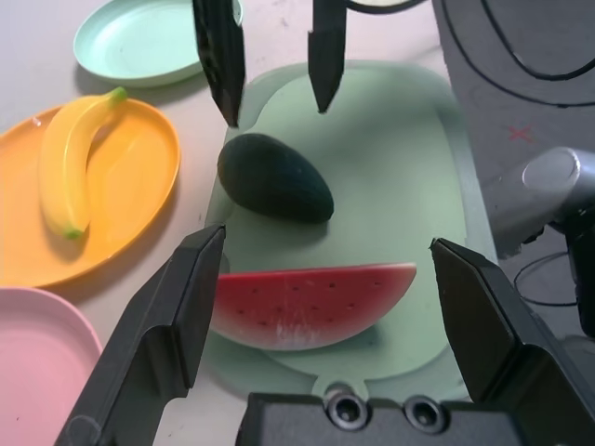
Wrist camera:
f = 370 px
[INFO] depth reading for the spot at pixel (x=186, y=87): 366 millimeters.
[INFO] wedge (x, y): (x=312, y=301)
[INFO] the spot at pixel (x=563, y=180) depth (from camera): 425 millimeters.
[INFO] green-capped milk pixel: Not in frame.
